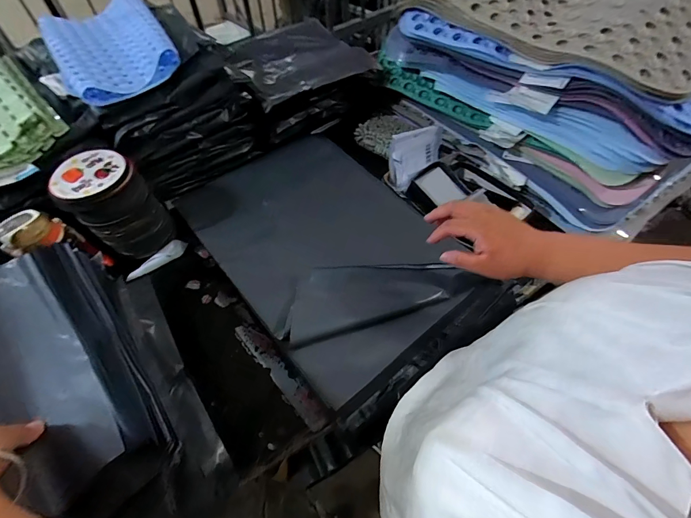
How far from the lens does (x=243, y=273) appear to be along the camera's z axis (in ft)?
2.21

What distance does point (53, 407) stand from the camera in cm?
38.4

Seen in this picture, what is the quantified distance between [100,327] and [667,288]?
1.832ft

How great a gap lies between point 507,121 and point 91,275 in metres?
0.83

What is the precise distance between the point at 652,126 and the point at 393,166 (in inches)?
18.82

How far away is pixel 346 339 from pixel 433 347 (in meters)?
0.15

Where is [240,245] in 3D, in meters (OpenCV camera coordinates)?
(-0.212, -0.027, 0.709)

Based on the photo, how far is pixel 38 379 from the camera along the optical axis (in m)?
0.40

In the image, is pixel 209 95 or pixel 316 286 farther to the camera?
pixel 209 95

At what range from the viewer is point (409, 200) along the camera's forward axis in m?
0.80

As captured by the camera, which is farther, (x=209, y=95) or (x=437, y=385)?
(x=209, y=95)

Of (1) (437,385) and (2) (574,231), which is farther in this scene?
(2) (574,231)

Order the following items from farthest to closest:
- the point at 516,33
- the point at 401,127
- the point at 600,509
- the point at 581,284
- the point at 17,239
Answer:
1. the point at 401,127
2. the point at 516,33
3. the point at 17,239
4. the point at 581,284
5. the point at 600,509

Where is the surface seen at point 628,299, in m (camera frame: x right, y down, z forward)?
(0.190, 0.027, 0.235)

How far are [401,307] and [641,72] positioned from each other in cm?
57.3

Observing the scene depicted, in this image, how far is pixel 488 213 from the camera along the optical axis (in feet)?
1.42

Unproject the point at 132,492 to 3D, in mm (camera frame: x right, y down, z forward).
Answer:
(-210, 231, 347)

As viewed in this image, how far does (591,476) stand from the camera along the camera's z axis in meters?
0.17

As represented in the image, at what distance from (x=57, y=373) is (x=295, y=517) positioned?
3.359 feet

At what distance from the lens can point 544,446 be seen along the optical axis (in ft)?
0.63

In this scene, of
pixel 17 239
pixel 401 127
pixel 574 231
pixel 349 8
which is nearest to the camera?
pixel 17 239

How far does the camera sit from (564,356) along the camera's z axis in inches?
9.20

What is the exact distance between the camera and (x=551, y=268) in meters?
0.41
